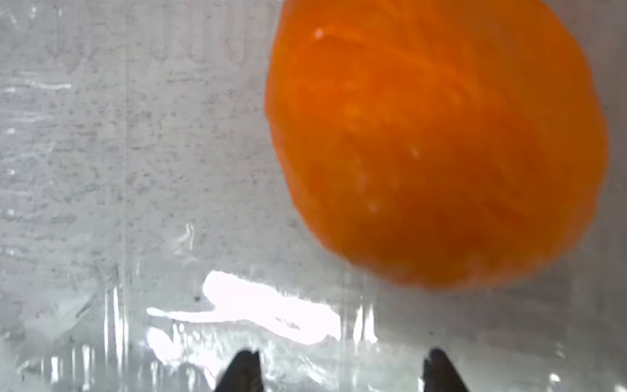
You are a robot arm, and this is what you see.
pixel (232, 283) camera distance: 141 mm
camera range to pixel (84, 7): 136 mm
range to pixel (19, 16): 144 mm
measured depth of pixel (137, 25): 132 mm
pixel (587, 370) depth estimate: 116 mm
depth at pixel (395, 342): 130 mm
